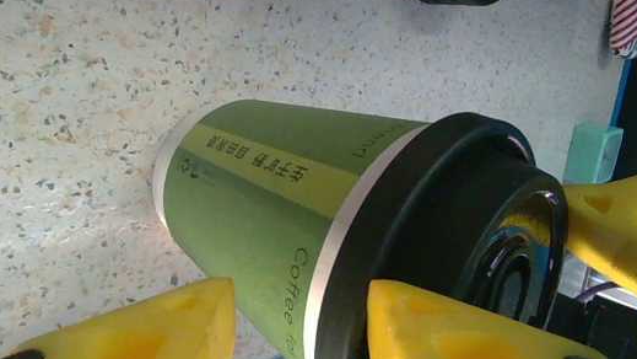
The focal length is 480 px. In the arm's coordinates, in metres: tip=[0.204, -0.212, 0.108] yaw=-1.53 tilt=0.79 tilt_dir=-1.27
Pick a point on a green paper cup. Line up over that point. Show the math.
Green paper cup: pixel (269, 192)
Where the gripper would land: (97, 169)
Gap right in the image ≈ 0.017 m
Gap up in the image ≈ 0.009 m, after correcting for the viewing angle (in raw pixels, the point is below the landing spot)
Image right, in the arm's axes = (cos(yaw), sin(yaw)) = (cos(-1.53), sin(-1.53)) = (0.041, -0.999)
Image up, in the arm's axes = (-sin(yaw), cos(yaw)) = (0.999, 0.041)
Move = gap right * image right + gap up * image up = 0.017 * (0.041, -0.999) + 0.009 * (0.999, 0.041) = (0.010, -0.017) m
Target = tip + move = (0.204, -0.212) + (0.010, -0.017) = (0.214, -0.229) m
Distance to move = sqrt(0.010^2 + (-0.017)^2) = 0.01972 m
Lined up already (within 0.02 m)? 0.01972 < 0.02, so yes
